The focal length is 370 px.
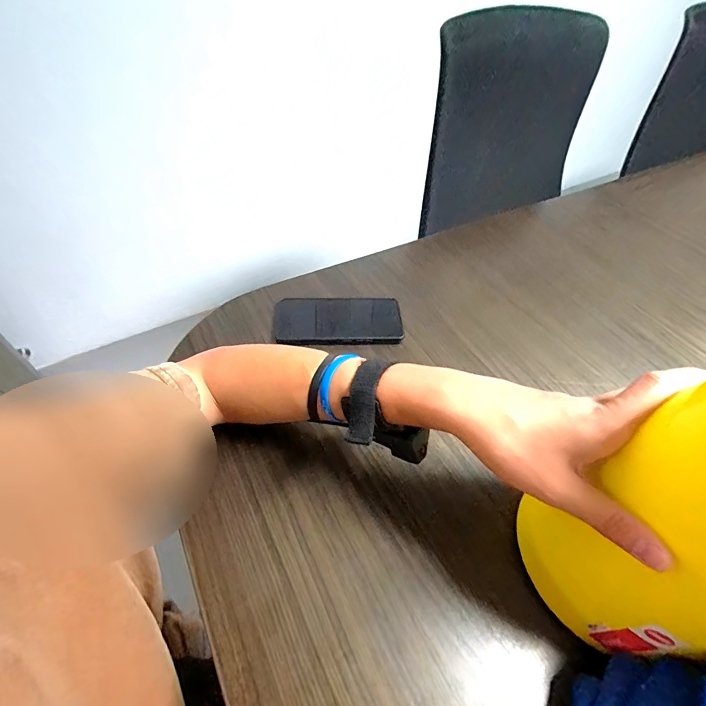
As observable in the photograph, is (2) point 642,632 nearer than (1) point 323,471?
Yes

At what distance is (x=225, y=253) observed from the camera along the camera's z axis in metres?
0.416

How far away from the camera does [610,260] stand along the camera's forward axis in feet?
1.971

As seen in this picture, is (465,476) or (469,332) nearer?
(465,476)

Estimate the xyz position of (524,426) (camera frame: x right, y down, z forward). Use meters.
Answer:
(0.112, 0.048, 0.243)

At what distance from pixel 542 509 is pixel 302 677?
22.8cm

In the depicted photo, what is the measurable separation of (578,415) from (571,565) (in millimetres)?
121

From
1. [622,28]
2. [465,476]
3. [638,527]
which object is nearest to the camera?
[638,527]

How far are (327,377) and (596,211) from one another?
686mm

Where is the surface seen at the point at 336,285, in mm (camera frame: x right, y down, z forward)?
(-26, -109, 601)

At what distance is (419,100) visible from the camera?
1.876 feet

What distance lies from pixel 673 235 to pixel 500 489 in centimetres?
62.2

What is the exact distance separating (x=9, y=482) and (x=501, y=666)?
351mm

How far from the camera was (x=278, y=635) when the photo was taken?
11.35 inches

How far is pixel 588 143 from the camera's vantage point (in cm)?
104.0

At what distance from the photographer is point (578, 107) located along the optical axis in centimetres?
77.2

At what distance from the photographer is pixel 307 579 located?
1.037 feet

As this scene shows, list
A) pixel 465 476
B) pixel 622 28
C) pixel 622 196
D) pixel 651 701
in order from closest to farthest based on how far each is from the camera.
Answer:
pixel 651 701
pixel 465 476
pixel 622 196
pixel 622 28

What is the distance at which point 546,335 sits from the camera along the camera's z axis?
526 mm

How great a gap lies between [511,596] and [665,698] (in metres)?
0.105

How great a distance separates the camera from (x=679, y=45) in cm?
88.0

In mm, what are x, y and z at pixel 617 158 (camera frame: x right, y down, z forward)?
(752, -554, 1060)

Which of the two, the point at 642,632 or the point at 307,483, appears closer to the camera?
the point at 642,632
